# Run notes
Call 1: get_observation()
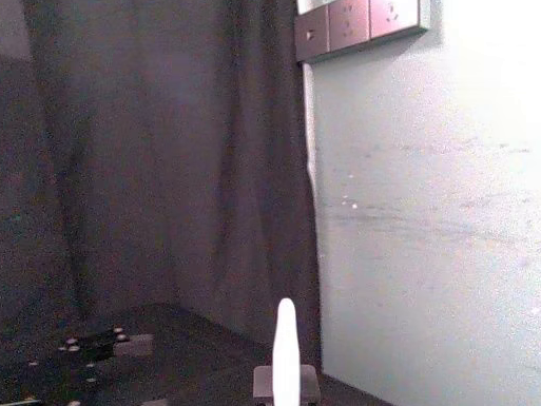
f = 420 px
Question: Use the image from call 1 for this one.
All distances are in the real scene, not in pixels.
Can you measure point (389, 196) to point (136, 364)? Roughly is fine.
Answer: ~520 millimetres

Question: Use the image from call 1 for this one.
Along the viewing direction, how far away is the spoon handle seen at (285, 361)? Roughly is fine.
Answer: I'd say 141 millimetres.

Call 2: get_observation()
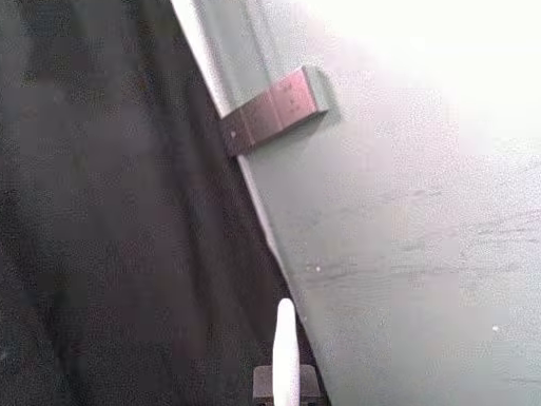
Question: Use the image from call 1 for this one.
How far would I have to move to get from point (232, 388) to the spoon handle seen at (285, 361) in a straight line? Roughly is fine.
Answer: About 407 millimetres.

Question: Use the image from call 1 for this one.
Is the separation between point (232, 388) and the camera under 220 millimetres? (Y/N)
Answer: N.

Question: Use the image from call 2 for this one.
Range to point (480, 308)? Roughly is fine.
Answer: 682 millimetres.

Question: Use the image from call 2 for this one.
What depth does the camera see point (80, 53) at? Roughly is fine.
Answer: Roughly 836 millimetres.

